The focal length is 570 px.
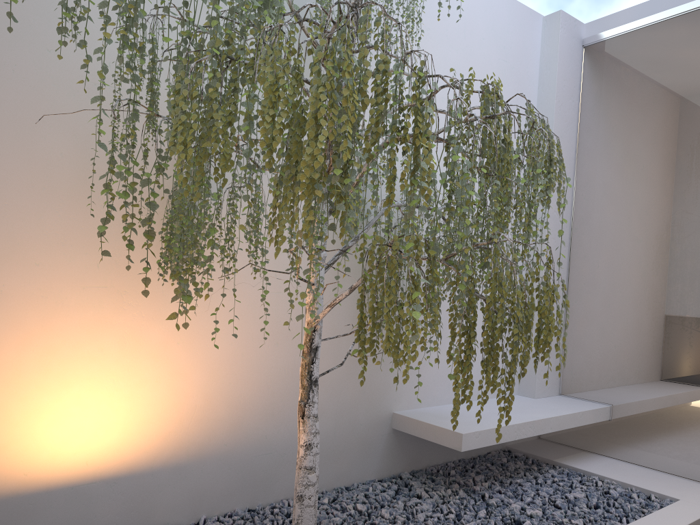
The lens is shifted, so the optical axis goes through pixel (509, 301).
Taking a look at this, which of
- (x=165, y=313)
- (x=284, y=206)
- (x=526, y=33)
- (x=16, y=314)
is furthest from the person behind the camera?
(x=526, y=33)

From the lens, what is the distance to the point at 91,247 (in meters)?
2.51

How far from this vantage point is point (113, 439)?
2608 millimetres

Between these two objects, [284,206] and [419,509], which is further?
[419,509]

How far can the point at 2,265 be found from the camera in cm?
230

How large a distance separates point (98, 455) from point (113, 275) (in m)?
0.81

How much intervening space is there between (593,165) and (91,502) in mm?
3668

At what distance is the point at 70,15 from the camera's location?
1798mm

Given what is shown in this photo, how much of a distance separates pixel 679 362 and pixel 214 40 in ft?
10.5

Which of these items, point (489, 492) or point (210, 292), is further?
point (489, 492)

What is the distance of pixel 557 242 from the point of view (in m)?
4.48

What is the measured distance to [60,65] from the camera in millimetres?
2398

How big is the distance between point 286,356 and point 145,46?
162 cm

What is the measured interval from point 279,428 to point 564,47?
11.0 ft

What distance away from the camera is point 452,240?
250cm

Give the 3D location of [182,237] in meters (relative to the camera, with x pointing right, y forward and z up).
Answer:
(-1.33, 2.32, 0.26)

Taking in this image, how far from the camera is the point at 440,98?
3.82 metres

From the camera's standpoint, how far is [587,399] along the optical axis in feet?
14.5

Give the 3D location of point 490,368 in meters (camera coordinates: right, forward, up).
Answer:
(-0.08, 2.24, -0.26)

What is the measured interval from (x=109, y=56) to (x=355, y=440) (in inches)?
91.2

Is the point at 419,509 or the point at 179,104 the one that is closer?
the point at 179,104

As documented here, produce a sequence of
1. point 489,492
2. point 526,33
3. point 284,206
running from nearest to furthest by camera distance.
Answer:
point 284,206 < point 489,492 < point 526,33

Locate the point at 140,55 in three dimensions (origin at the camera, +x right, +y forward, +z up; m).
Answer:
(-1.49, 2.28, 0.97)
